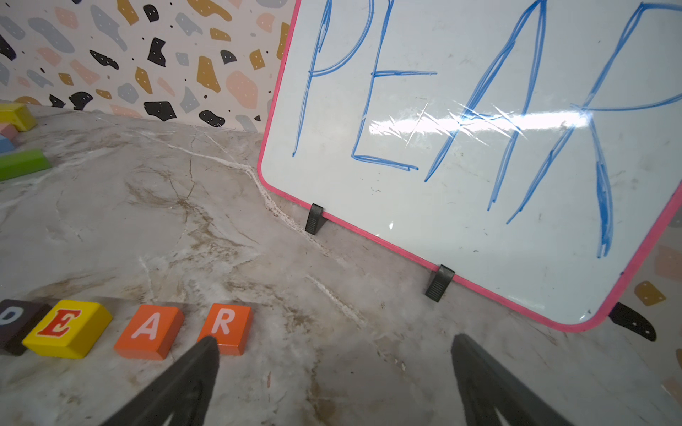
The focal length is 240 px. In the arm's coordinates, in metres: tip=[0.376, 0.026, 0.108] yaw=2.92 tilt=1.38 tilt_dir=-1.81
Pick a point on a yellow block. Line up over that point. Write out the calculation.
Yellow block: at (65, 334)
Going straight down, the gripper lands at: (323, 422)
Error right in the image ≈ -0.174 m
Error up in the image ≈ 0.034 m
Image right, in the arm's axes = (cos(yaw), sin(yaw)) = (cos(2.92), sin(2.92)) = (-0.976, 0.220)
Image up, in the arm's axes = (-sin(yaw), cos(yaw)) = (-0.220, -0.976)
Move = error right * image right + error up * image up = -0.174 * (-0.976, 0.220) + 0.034 * (-0.220, -0.976) = (0.162, -0.071) m
New position = tip + move = (0.376, 0.026) + (0.162, -0.071) = (0.538, -0.045) m
Distance to move = sqrt(0.162^2 + (-0.071)^2) = 0.177 m
Lined up before the move (within 0.02 m)? 0.177 >= 0.02, so no
